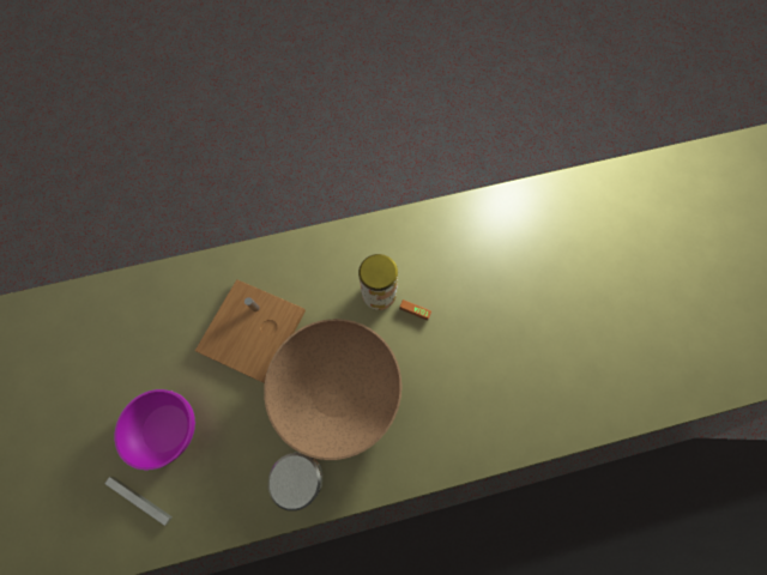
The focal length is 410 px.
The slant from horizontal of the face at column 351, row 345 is 35°.
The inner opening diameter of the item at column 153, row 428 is 0.12 metres.
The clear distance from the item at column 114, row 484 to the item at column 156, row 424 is 0.04 metres.
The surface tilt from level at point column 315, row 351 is 33°.
